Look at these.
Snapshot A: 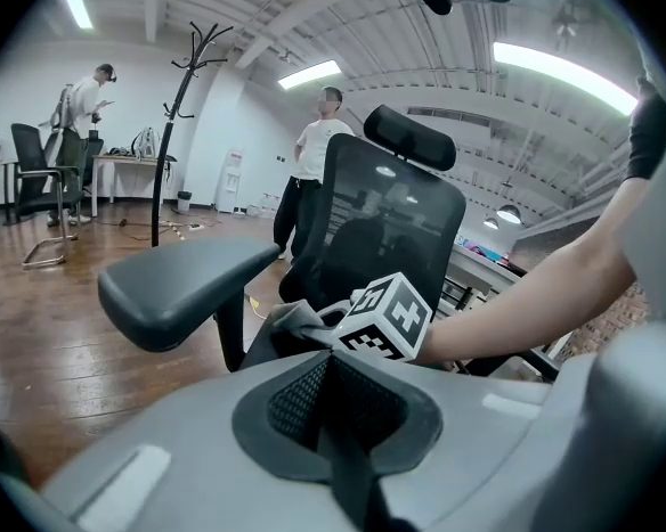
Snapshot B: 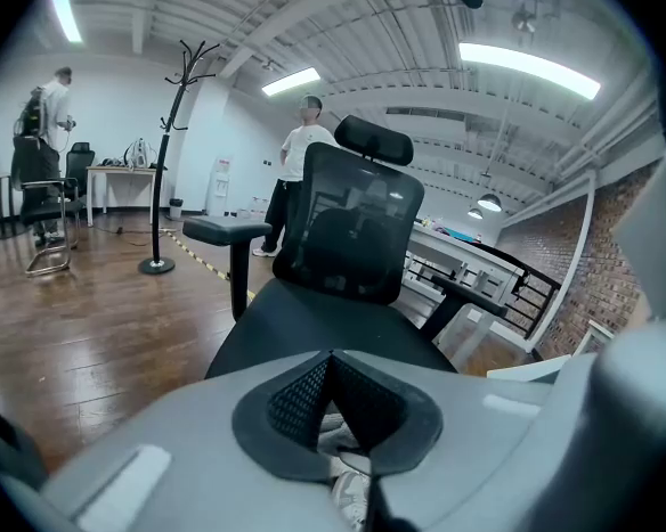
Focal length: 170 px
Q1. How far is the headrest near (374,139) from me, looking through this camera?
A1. 661 mm

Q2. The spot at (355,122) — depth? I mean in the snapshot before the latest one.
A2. 3512 mm

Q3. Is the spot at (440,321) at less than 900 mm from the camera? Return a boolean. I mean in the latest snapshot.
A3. true

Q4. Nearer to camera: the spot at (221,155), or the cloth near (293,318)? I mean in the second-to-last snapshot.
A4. the cloth near (293,318)

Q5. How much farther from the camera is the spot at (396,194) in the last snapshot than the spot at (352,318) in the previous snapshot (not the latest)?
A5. 480 mm

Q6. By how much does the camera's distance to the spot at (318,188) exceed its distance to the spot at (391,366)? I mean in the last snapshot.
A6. 509 mm

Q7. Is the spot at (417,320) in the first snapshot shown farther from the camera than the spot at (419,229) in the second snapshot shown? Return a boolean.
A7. false

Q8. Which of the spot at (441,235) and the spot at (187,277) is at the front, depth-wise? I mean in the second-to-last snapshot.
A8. the spot at (187,277)

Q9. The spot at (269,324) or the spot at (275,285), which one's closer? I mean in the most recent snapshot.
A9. the spot at (269,324)

